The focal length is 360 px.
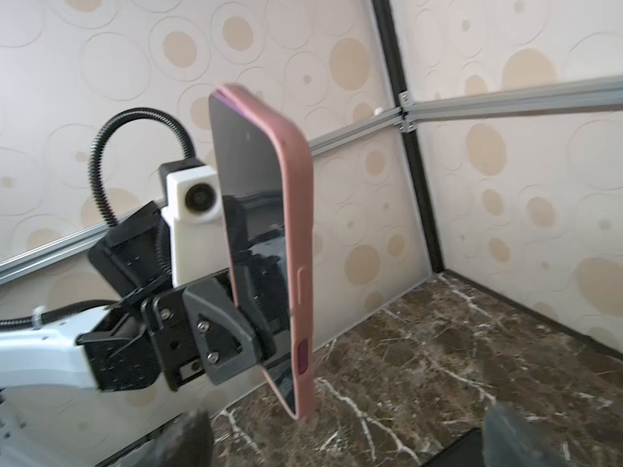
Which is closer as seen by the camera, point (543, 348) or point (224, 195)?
point (224, 195)

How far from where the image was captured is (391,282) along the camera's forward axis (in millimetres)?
969

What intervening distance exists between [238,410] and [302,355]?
0.70 meters

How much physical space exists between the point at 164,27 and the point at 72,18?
0.445 feet

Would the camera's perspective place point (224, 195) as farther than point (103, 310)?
No

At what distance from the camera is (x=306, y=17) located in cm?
74.7

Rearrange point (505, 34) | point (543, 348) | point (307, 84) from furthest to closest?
point (307, 84), point (543, 348), point (505, 34)

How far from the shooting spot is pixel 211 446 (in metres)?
0.10

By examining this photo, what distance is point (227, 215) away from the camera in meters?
0.19

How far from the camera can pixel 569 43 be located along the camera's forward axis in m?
0.47

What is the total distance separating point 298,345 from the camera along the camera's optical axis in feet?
0.51

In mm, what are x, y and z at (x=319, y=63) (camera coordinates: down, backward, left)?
(-354, -778, -21)

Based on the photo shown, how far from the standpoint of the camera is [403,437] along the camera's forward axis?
1.916 ft

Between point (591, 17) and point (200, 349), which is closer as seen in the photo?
point (200, 349)

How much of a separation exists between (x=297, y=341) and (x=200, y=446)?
6.5 centimetres

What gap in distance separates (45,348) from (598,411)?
70.0 cm

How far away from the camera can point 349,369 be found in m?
0.76

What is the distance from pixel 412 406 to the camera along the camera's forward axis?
62.6 cm

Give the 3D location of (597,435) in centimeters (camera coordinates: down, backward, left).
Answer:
(26.8, -47.2, -40.7)

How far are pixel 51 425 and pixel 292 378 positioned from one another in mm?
805

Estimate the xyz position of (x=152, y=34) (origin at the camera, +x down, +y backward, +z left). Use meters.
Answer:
(-0.336, -0.661, 0.282)

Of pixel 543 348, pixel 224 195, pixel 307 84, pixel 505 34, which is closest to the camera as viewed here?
pixel 224 195

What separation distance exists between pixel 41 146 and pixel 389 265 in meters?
0.77
